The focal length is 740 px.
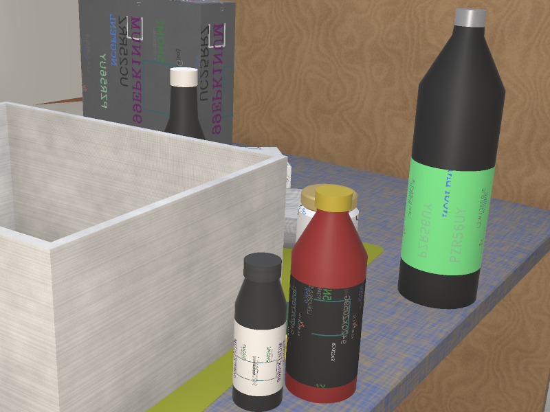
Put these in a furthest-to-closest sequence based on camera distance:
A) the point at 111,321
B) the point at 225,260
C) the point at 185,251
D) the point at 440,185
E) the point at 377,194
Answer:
1. the point at 377,194
2. the point at 440,185
3. the point at 225,260
4. the point at 185,251
5. the point at 111,321

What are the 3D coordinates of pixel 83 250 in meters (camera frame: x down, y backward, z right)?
(0.030, -0.498, -0.129)

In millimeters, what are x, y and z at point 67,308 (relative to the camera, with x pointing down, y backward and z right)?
(69, -496, -139)

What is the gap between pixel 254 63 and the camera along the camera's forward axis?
4.565 ft

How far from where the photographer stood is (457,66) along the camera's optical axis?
731mm

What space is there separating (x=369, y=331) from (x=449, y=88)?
0.254 meters

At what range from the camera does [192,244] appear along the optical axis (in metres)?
0.607

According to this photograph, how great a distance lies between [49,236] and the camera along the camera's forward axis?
918 millimetres

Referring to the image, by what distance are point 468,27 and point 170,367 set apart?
43.3 centimetres

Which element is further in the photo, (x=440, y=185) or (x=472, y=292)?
(x=472, y=292)

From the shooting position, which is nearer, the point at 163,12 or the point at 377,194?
the point at 163,12

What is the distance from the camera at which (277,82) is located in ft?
4.501

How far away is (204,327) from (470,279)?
12.24 inches

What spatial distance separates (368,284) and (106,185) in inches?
12.61

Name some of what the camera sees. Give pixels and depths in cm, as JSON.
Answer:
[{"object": "bottle", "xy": [452, 169], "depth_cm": 75.0}]

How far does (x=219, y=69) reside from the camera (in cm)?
86.8

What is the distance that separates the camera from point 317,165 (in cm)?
133.1

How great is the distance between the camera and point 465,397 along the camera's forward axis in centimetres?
130.4
